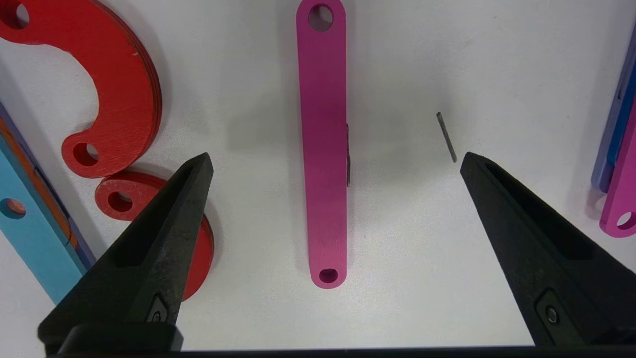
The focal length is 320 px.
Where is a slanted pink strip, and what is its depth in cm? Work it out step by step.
Position in the image: (323, 144)
Edges: (302, 144), (347, 144)
Apparent span = 347 - 302 = 45 px
True span: about 1.8 cm
Depth = focal length * true span / apparent span = 320 * 1.8 / 45 = 12.8 cm
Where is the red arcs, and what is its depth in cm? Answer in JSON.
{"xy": [124, 84], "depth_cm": 11.6}
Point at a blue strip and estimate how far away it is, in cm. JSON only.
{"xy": [25, 224], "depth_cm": 13.1}
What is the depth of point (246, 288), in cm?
16.5
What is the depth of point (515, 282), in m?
0.091
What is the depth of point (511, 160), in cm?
14.5
